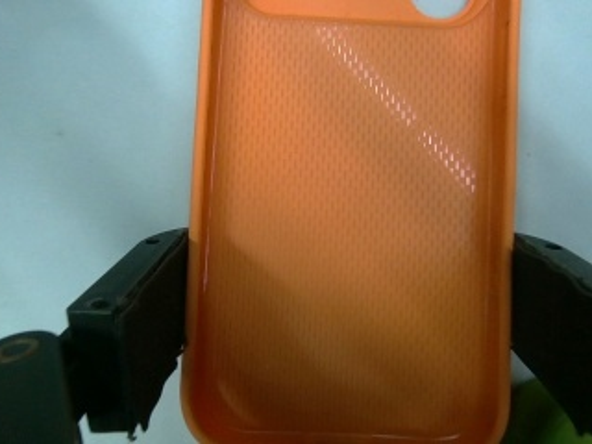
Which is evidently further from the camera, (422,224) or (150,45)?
(150,45)

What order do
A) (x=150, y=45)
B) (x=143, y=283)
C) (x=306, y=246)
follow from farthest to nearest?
(x=150, y=45)
(x=306, y=246)
(x=143, y=283)

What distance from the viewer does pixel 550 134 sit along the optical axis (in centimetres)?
10.3

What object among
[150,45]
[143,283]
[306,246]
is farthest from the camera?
[150,45]

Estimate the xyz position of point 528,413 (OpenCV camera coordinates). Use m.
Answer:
(0.050, 0.041, 0.084)

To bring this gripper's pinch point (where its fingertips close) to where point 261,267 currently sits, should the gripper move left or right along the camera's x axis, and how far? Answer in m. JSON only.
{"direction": "left", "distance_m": 0.019}

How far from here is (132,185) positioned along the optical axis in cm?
10.7

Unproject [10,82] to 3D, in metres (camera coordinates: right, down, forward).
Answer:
(-0.078, -0.038, 0.111)

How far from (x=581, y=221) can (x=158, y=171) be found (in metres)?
0.110

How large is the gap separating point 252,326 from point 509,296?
0.055m

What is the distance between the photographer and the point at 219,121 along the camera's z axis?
0.091 m

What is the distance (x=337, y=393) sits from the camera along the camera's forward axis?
87 mm

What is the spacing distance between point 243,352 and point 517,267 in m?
0.060

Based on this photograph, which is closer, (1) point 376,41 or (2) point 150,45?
(1) point 376,41

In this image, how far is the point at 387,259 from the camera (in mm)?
87

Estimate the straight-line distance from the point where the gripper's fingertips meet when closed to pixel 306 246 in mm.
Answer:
25

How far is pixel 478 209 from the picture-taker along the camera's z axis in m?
0.087

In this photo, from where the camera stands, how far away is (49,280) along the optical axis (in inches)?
4.19

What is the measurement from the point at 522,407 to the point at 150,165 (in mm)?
105

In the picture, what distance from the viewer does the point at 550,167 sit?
102 mm

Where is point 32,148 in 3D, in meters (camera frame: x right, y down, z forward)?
(-0.071, -0.020, 0.109)

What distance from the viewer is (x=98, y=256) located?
106 millimetres

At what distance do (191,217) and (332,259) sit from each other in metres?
0.032

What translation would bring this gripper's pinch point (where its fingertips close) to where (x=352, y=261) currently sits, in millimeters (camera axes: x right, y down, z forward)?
(1, 2, -24)

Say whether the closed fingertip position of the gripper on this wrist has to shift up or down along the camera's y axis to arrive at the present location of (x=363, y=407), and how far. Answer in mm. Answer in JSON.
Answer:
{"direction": "down", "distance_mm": 34}

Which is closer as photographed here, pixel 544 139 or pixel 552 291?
pixel 552 291
